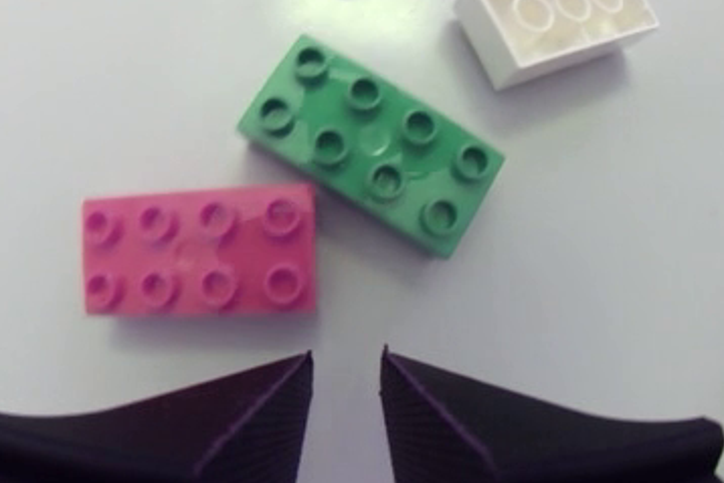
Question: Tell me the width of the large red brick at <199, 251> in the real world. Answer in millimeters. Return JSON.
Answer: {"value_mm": 30}

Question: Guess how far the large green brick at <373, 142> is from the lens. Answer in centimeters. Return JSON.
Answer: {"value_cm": 11.2}

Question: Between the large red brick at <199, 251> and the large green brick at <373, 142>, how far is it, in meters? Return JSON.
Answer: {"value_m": 0.050}

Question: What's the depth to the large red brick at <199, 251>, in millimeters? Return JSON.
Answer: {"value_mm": 108}

